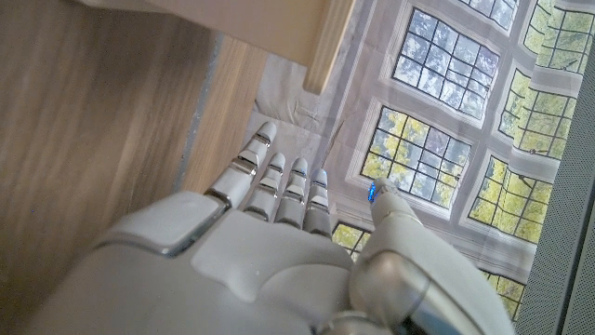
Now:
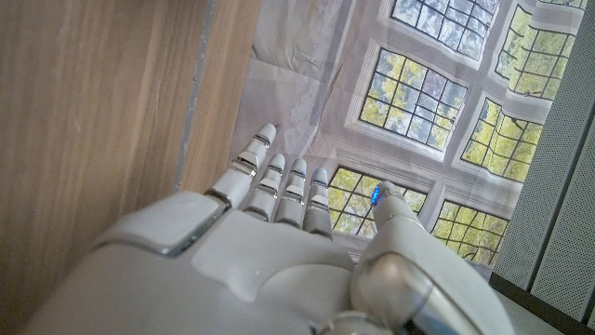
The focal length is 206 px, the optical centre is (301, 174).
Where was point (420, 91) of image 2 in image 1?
[423, 148]
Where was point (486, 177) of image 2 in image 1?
[497, 236]
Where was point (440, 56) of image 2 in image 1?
[442, 115]
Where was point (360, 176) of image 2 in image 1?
[361, 233]
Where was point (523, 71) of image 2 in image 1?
[527, 129]
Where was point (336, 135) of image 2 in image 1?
[336, 189]
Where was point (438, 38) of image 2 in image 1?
[439, 98]
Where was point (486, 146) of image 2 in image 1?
[495, 205]
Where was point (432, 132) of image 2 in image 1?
[437, 189]
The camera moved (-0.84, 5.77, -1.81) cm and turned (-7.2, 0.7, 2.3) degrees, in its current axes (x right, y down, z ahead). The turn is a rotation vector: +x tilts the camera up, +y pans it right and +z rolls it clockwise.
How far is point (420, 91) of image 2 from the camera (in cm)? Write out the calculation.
Match in image 1: (423, 148)
Lens distortion: small, but non-square pixels can throw off triangulation
Estimated depth ≈ 52.0 cm
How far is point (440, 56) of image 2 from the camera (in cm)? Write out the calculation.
Match in image 1: (442, 115)
Lens distortion: small, but non-square pixels can throw off triangulation
Estimated depth ≈ 51.5 cm
